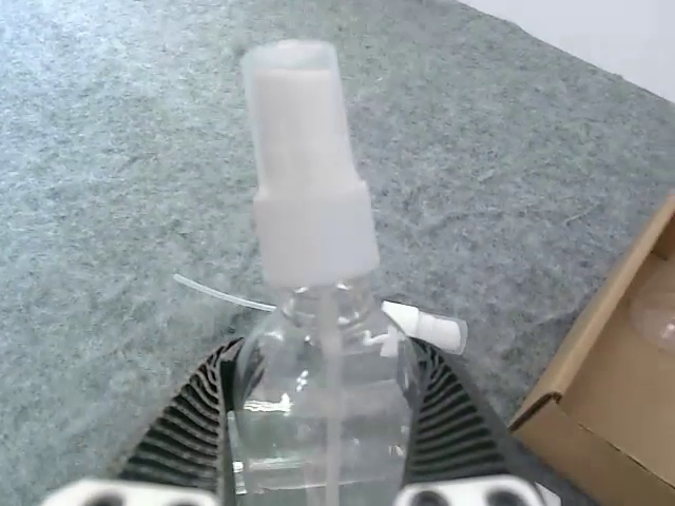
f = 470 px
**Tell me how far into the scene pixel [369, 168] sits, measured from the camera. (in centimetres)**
32.3 centimetres, roughly.

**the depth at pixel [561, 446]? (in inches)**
Roughly 7.9 inches from the viewpoint.

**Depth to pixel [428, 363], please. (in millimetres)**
Somewhere near 112 millimetres.

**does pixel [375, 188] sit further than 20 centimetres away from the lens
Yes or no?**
Yes

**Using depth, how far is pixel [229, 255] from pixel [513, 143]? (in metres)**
approx 0.218 metres

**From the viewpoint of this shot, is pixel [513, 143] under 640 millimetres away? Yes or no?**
Yes

